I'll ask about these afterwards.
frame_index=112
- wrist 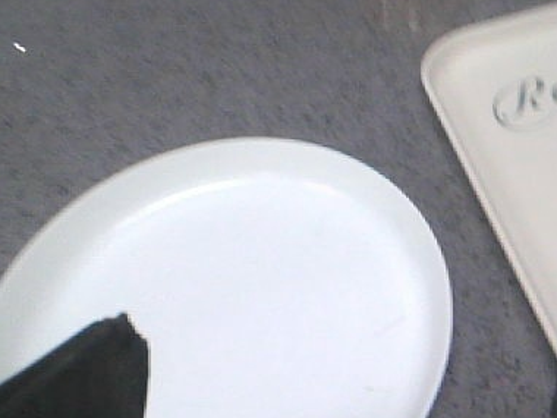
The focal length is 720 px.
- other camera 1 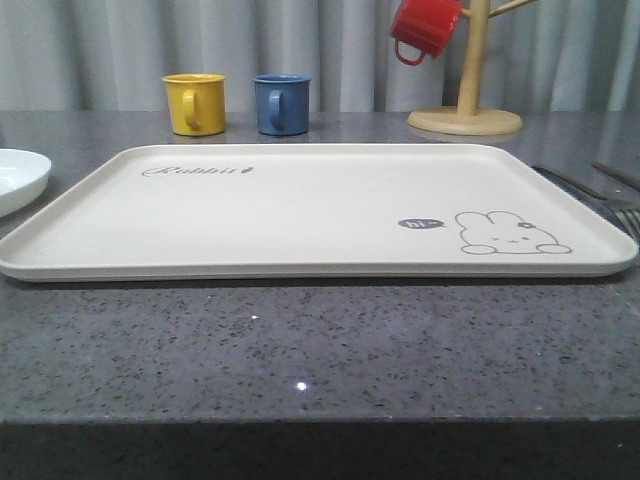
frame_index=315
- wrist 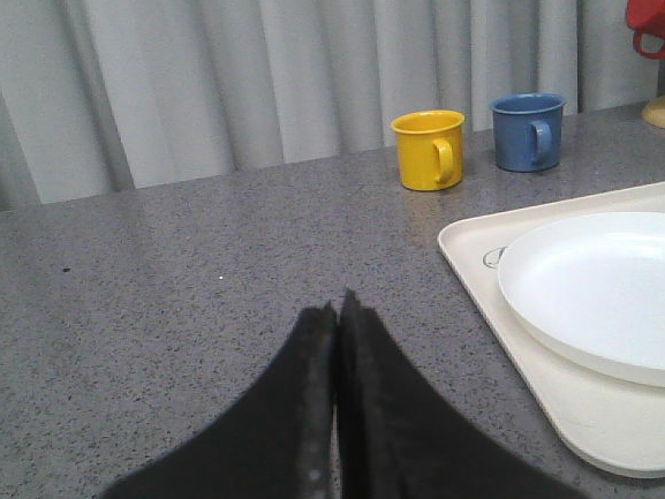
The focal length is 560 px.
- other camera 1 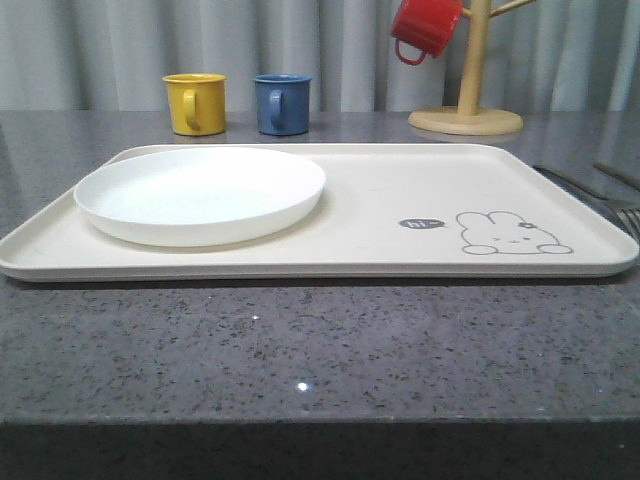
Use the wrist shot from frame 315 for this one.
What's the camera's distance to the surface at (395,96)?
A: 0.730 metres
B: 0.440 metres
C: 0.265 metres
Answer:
A
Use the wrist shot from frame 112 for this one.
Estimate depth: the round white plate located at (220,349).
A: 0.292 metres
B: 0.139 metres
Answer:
A
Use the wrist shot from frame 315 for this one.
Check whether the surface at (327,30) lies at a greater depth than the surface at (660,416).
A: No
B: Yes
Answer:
B
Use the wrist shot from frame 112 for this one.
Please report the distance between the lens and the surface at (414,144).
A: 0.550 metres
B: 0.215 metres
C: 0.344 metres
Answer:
C
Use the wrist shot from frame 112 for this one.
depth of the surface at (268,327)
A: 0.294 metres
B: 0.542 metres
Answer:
A
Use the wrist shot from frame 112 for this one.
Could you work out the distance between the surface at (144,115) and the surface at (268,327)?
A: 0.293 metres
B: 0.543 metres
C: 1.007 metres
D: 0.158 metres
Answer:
D
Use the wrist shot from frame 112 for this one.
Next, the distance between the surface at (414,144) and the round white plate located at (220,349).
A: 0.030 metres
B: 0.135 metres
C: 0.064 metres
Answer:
B
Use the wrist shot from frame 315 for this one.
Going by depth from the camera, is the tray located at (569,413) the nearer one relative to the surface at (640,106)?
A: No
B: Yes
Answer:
B
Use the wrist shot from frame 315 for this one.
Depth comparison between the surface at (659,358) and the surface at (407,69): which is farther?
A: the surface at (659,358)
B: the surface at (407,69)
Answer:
B
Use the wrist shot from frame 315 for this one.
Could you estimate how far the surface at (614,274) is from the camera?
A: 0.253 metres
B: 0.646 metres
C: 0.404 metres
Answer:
C
